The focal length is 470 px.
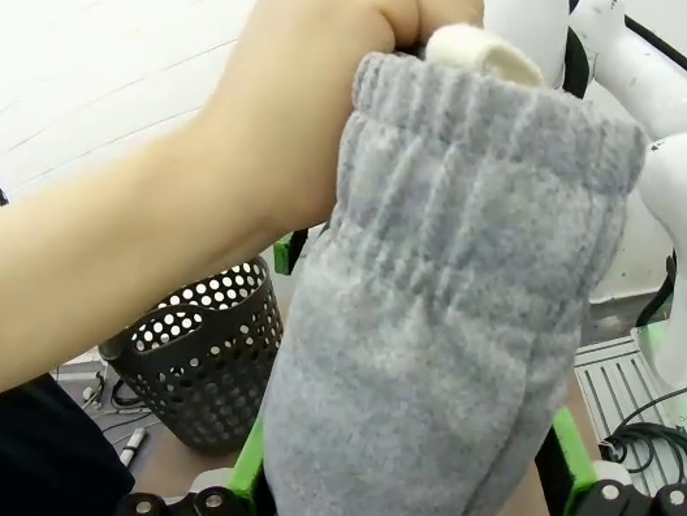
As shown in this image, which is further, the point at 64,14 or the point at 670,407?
the point at 64,14

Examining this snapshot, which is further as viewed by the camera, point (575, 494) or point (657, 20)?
point (657, 20)

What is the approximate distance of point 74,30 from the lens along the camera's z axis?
4.775ft

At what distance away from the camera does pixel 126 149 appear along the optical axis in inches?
66.10

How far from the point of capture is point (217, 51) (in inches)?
58.43

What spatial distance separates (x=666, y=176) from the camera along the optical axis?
41.9cm

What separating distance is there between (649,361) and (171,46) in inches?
65.77

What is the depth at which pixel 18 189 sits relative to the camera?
1808mm

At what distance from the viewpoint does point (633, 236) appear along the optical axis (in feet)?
5.265

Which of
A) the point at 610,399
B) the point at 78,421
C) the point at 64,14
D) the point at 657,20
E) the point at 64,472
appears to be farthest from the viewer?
the point at 64,14

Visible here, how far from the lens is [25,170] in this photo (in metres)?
1.754

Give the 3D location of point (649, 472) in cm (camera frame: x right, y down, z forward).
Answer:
(41.0, 28.1, 48.5)

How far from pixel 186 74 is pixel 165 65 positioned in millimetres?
90

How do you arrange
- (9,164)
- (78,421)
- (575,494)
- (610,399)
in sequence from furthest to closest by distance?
(9,164) > (610,399) > (78,421) > (575,494)

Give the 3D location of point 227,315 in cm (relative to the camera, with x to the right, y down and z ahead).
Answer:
(-12.3, 6.1, 48.4)

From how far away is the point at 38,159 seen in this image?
1.728m

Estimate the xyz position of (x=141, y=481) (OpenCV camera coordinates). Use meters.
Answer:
(-0.278, 0.307, 0.555)

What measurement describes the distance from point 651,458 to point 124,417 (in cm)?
198.4

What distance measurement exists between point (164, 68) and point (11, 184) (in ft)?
3.302

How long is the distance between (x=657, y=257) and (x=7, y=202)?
2575 mm

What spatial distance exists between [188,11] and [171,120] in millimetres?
411

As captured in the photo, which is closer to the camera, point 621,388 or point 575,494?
point 575,494

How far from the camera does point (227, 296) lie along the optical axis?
0.693 metres
